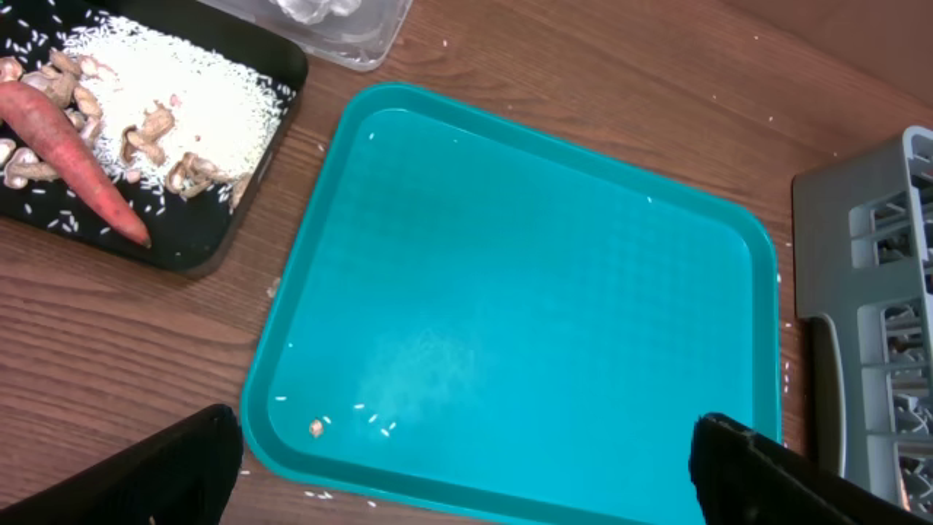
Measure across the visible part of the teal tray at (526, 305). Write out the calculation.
Real span ≈ 40.7 cm
Edges: (288, 260), (778, 432)
Span in pixels = √((778 − 288)² + (432 − 260)²) = 519 px
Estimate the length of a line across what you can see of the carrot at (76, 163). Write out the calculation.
Real span ≈ 2.3 cm
Edges: (63, 177), (90, 150)
Span in pixels = √((90 − 63)² + (177 − 150)²) = 38 px
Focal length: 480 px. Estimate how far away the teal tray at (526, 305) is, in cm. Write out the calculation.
Depth = focal length × real span ÷ span in pixels = 480 × 40.7 ÷ 519 = 37.6 cm
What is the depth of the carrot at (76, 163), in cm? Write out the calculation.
Depth = focal length × real span ÷ span in pixels = 480 × 2.3 ÷ 38 = 29.1 cm
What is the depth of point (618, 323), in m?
0.389
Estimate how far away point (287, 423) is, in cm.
30.1
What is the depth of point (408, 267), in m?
0.353
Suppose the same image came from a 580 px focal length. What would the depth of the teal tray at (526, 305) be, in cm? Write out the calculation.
Depth = focal length × real span ÷ span in pixels = 580 × 40.7 ÷ 519 = 45.5 cm
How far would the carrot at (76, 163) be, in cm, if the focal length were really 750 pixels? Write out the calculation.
Depth = focal length × real span ÷ span in pixels = 750 × 2.3 ÷ 38 = 45.4 cm
